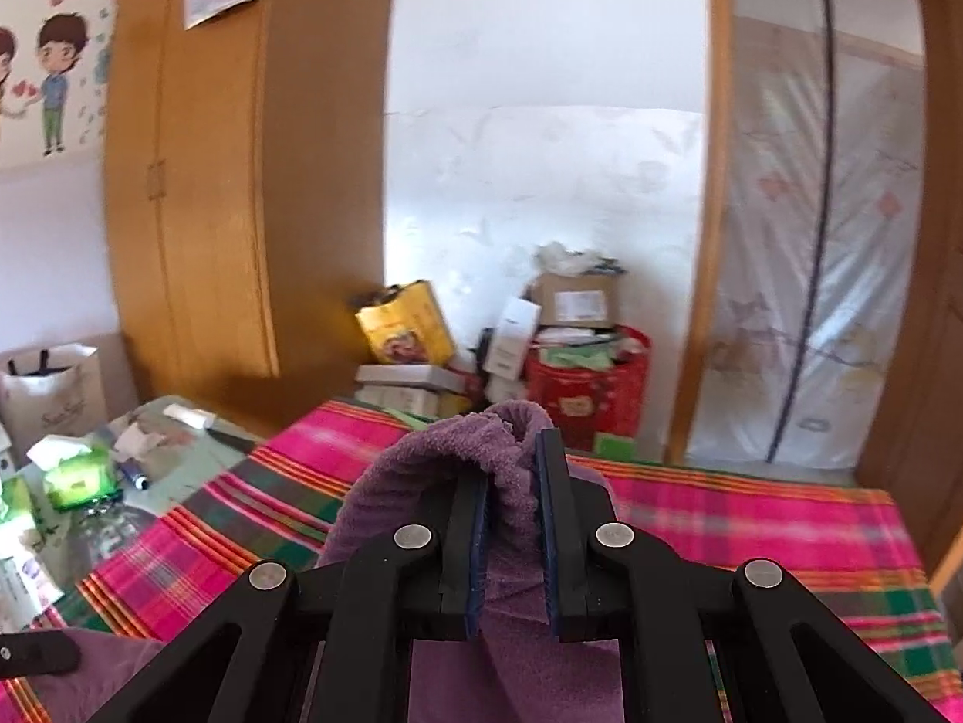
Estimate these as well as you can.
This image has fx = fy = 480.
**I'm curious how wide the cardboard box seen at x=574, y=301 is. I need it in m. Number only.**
0.127

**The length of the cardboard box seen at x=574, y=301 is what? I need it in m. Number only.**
0.215

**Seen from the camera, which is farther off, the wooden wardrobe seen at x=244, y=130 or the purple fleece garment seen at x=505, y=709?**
wooden wardrobe

